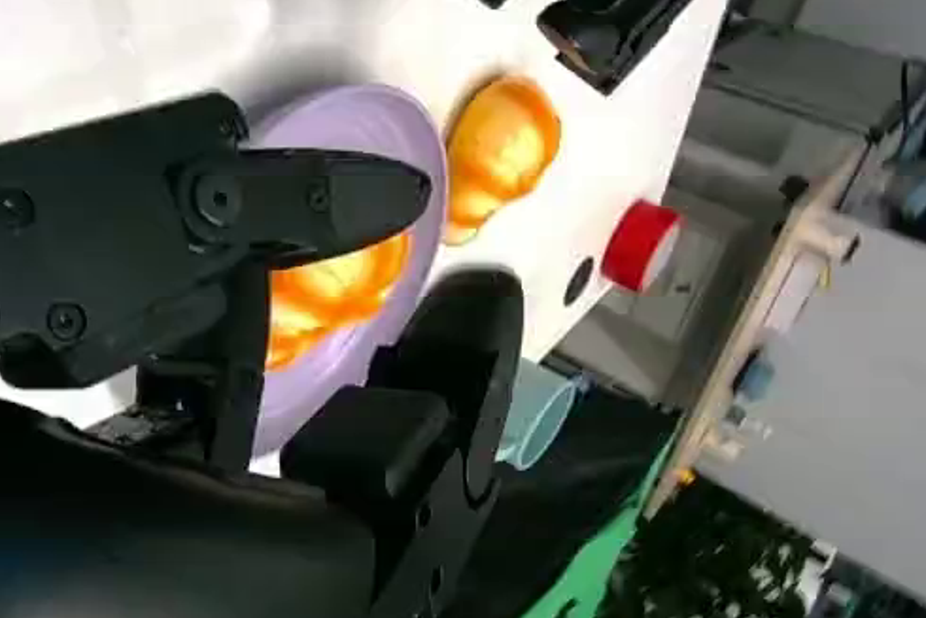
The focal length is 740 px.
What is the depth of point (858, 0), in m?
2.121
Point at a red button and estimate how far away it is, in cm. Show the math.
Position in the image: (643, 246)
Opposite edges: (620, 287), (660, 206)
Span in pixels = √((660 - 620)² + (287 - 206)²) = 90 px
Physical span ≈ 9.3 cm
Distance = focal length · physical span / span in pixels = 740 · 9.3 / 90 = 76.5 cm
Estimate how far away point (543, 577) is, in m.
1.003
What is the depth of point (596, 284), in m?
0.805
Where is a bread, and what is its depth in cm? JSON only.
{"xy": [329, 290], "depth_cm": 32.3}
